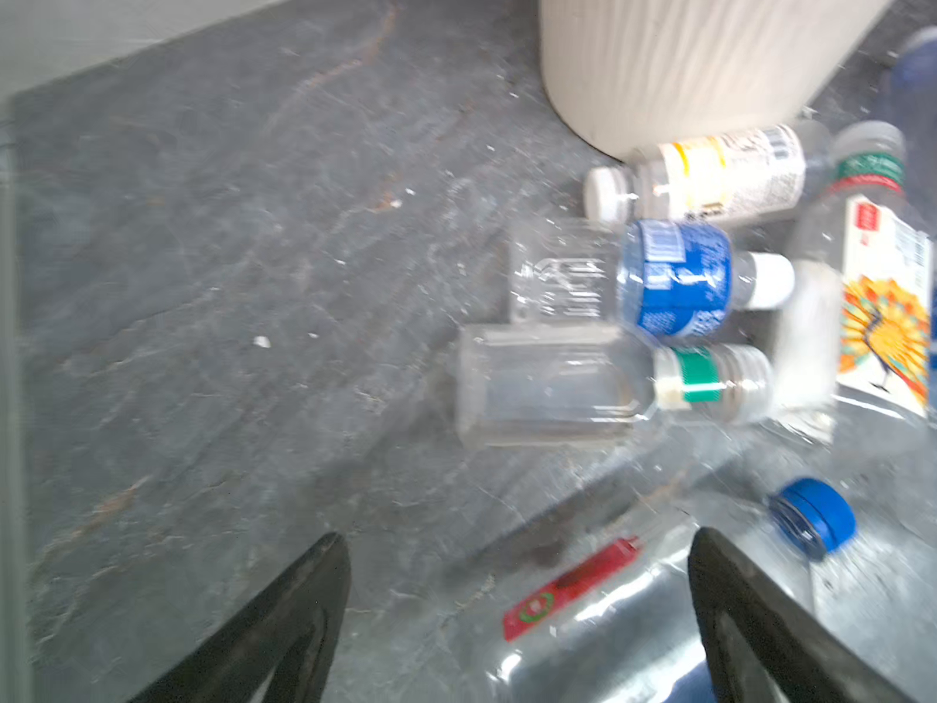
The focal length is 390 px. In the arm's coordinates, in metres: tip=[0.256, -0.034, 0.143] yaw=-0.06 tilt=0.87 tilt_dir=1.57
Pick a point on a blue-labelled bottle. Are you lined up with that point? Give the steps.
Blue-labelled bottle: at (656, 274)
Where the gripper would land if it went straight down: (531, 535)
Gap right in the image ≈ 0.068 m
Gap up in the image ≈ 0.117 m
Image right, in the arm's axes = (cos(yaw), sin(yaw)) = (cos(-0.06), sin(-0.06)) = (0.998, -0.060)
Image up, in the arm's axes = (-sin(yaw), cos(yaw)) = (0.060, 0.998)
Move = gap right × image right + gap up × image up = 0.068 × (0.998, -0.060) + 0.117 × (0.060, 0.998) = (0.075, 0.113) m
Target = tip + move = (0.256, -0.034) + (0.075, 0.113) = (0.331, 0.079) m
Distance to move = √(0.075² + 0.113²) = 0.136 m
Lined up (within 0.02 m)? 0.136 ≥ 0.02, so no
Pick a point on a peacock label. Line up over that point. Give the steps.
Peacock label: at (886, 272)
Where the gripper would land if it went straight down: (531, 535)
Gap right in the image ≈ 0.183 m
Gap up in the image ≈ 0.115 m
Image right, in the arm's axes = (cos(yaw), sin(yaw)) = (cos(-0.06), sin(-0.06)) = (0.998, -0.060)
Image up, in the arm's axes = (-sin(yaw), cos(yaw)) = (0.060, 0.998)
Move = gap right × image right + gap up × image up = 0.183 × (0.998, -0.060) + 0.115 × (0.060, 0.998) = (0.190, 0.104) m
Target = tip + move = (0.256, -0.034) + (0.190, 0.104) = (0.446, 0.070) m
Distance to move = √(0.190² + 0.104²) = 0.217 m
Lined up before the move (within 0.02 m)? 0.217 ≥ 0.02, so no
